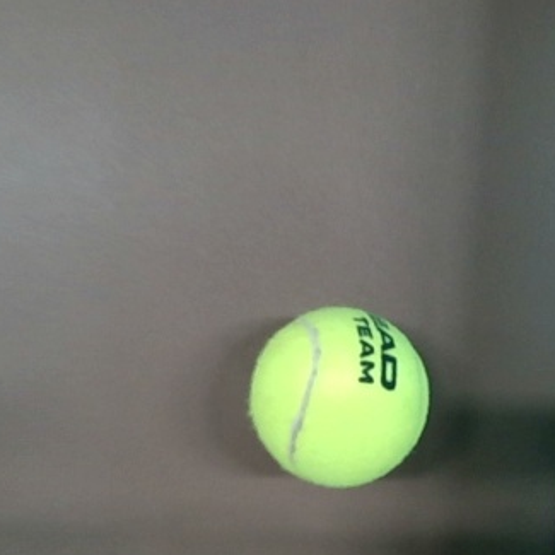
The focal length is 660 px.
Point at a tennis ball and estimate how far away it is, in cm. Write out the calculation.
Position in the image: (338, 383)
Opposite edges: (275, 333), (402, 460)
Size in pixels = √((402 − 275)² + (460 − 333)²) = 180 px
Physical size ≈ 6.5 cm
Depth = focal length × physical size / size in pixels = 660 × 6.5 / 180 = 23.8 cm
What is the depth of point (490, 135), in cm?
27.4
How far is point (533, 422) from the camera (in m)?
0.286
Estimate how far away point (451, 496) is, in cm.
28.8
